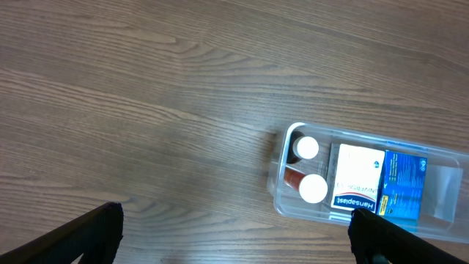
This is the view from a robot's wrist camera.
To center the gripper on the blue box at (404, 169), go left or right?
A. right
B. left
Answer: A.
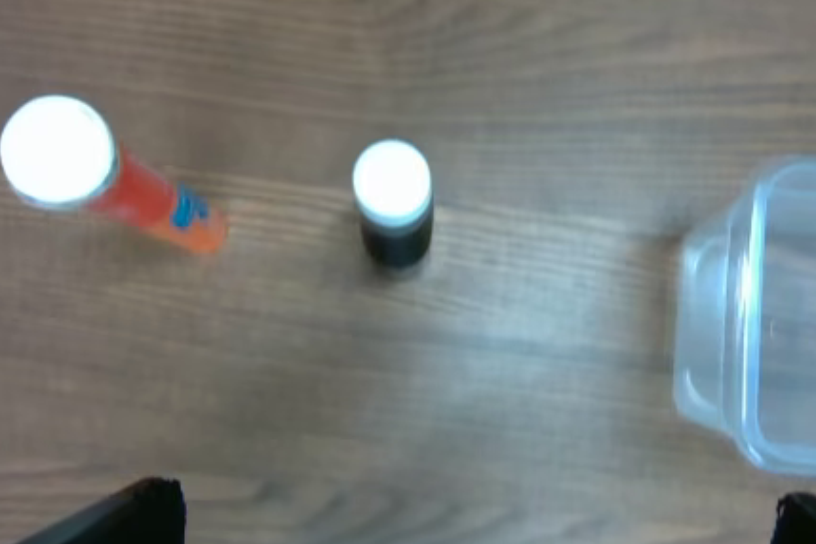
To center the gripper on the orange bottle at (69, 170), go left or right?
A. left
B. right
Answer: A.
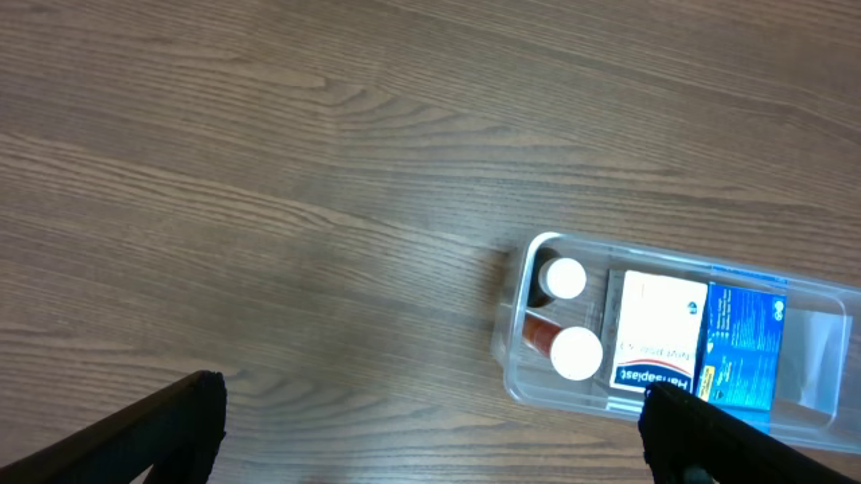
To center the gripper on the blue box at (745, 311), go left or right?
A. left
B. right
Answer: B.
